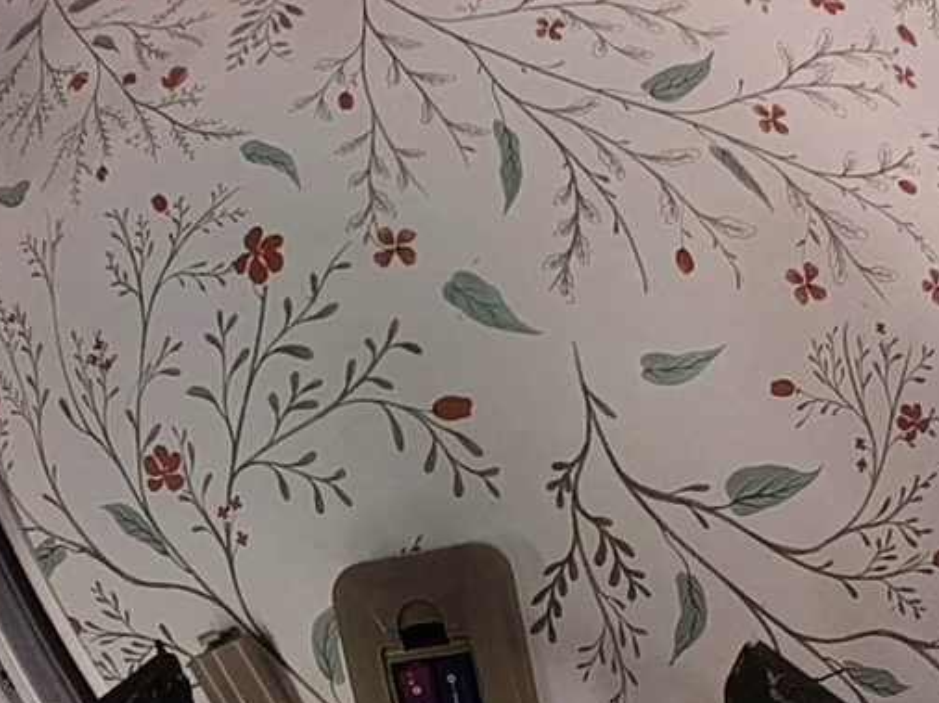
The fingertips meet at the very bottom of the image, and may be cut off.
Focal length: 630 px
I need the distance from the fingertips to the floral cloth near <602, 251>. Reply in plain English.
The gap between the jaw tips and the floral cloth near <602, 251> is about 13.7 cm.

